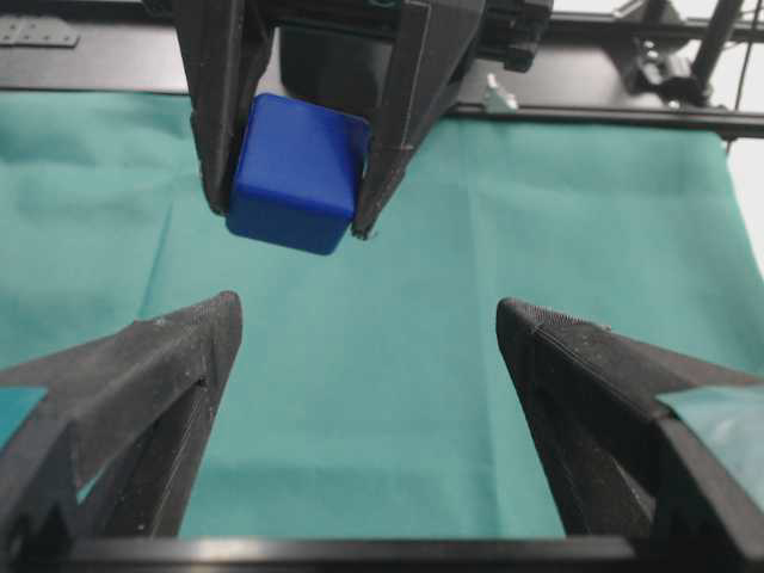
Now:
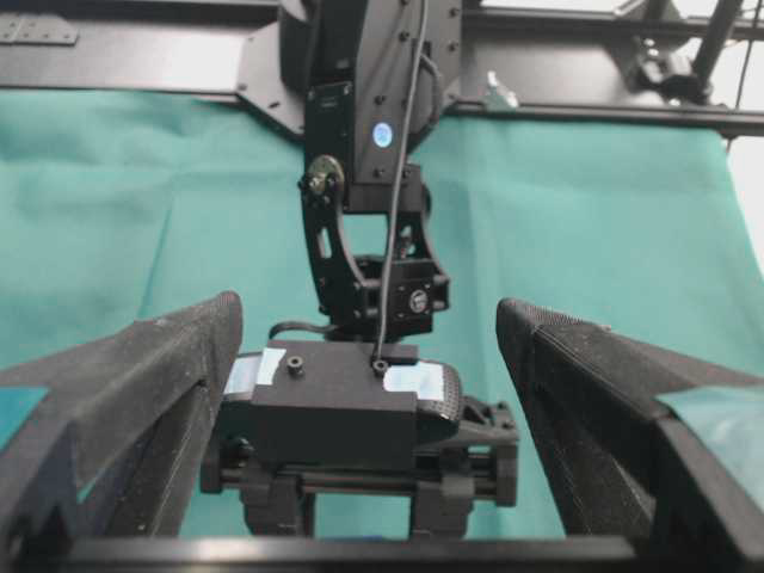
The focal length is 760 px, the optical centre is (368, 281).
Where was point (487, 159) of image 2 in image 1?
[487, 160]
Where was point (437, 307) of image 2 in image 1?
moved
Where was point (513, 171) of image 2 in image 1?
[513, 172]
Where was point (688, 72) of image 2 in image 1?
[687, 74]
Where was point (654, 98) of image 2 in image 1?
[654, 100]
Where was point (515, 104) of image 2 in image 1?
[514, 106]
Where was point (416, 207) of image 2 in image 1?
moved
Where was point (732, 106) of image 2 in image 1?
[731, 108]
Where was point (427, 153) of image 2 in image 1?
[428, 154]
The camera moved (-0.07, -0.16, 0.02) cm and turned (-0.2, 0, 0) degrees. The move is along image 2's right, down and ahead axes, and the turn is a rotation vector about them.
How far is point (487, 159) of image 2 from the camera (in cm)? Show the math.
Same point in image 1: (487, 160)
Lens distortion: small
Corrected for the turn = (487, 160) rotated by (0.2, 0, 0) degrees = (487, 157)
Disparity in y = 157 - 159 = -2 px, too small to triangulate
Estimated depth ≈ 65.1 cm
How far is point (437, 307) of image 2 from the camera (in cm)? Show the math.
Same point in image 1: it moved, so can't triangulate
Estimated depth ≈ 30.5 cm
